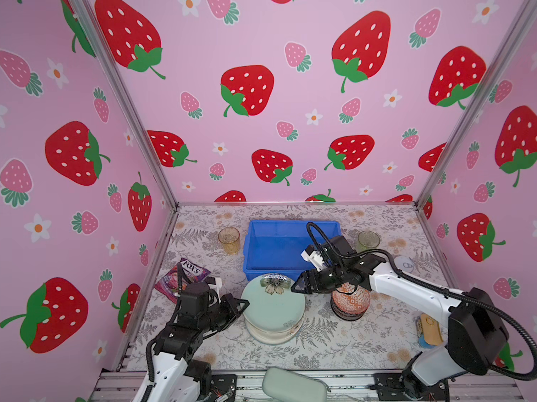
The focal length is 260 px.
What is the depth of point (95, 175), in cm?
77.1
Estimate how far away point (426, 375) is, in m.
0.618
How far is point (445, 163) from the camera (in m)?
1.070
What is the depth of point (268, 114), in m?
0.946
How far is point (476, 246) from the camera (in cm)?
90.8
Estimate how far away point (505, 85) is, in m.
0.802
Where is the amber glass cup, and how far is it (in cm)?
(230, 241), 97.7 cm
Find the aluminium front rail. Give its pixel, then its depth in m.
(344, 389), 0.770 m
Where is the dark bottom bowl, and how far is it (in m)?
(344, 316), 0.815 m
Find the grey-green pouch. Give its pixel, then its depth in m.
(303, 390), 0.730 m
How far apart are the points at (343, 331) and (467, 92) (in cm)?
91.7
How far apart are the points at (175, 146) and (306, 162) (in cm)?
53.5
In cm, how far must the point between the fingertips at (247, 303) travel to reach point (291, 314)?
13.9
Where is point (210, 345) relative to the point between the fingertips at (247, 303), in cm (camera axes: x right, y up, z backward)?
-12.7, -15.4, -5.1
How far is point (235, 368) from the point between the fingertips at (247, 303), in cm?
20.7
